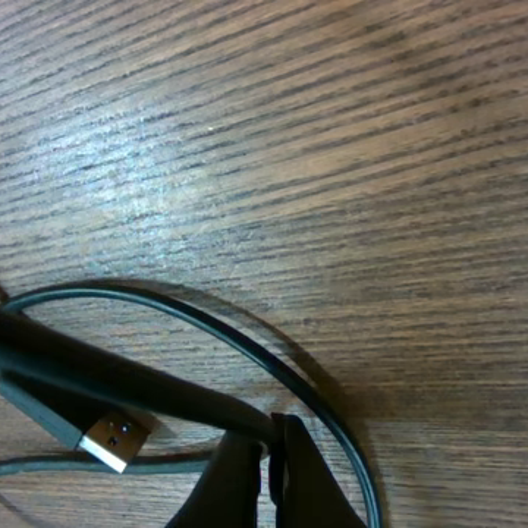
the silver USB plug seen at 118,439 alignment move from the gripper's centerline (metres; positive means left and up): (0.036, -0.014)
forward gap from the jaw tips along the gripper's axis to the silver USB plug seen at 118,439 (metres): 0.013
